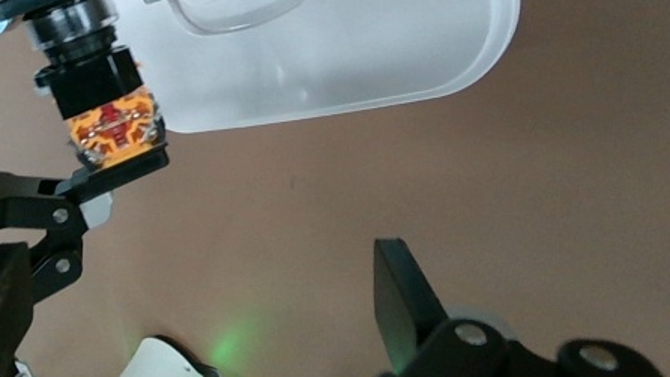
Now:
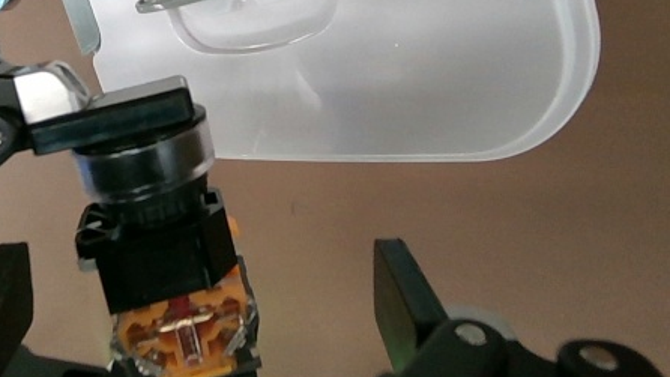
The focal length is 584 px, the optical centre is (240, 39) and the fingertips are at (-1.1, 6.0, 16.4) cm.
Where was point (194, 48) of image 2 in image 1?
[193, 32]
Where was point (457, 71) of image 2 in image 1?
[410, 24]
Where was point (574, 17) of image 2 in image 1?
out of view
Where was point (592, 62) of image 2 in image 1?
[514, 4]
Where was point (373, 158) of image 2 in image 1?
[348, 109]
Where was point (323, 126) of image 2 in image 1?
[305, 87]
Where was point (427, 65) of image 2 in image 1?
[386, 23]
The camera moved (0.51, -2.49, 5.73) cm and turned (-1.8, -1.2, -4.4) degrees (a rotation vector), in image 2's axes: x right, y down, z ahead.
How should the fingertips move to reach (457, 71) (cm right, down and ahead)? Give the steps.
In image 1: (410, 24)
Lens distortion: small
Corrected for the turn = (410, 24) rotated by (1.8, 1.2, 4.4) degrees = (425, 19)
Disparity in y = 19 − 71 = -52 px
Pixels from centre = 19 − 39 = -20 px
Depth = (focal length × move down − pixels from centre × move ahead) / disparity = (584 × (-2.49) − (-20) × 5.73) / (-52) = (-1454.16 − (-114.6)) / (-52) = -1339.56 / (-52) = 25.8 cm
Right of the camera = (x − centre x) × depth / focal length = (457 − 240) × 25.8 / 584 = 9.6 cm
Down from the camera = (y − centre y) × depth / focal length = (71 − 39) × 25.8 / 584 = 1.4 cm
Offset = (right, down, depth) − fingertips = (9.6, 1.4, 25.8) − (-1.1, 6.0, 16.4) = (10.7, -4.6, 9.4) cm
Between the fingers? no
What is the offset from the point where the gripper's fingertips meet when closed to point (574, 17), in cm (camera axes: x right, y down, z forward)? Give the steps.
In image 1: out of view, so can't triangulate
Depth by eye ≈ 22.1 cm
Right of the camera ≈ 12.8 cm
Down from the camera ≈ -0.9 cm
Offset = (right, down, depth) − fingertips = (12.8, -0.9, 22.1) − (-1.1, 6.0, 16.4) = (13.9, -6.9, 5.7) cm
Between the fingers? no
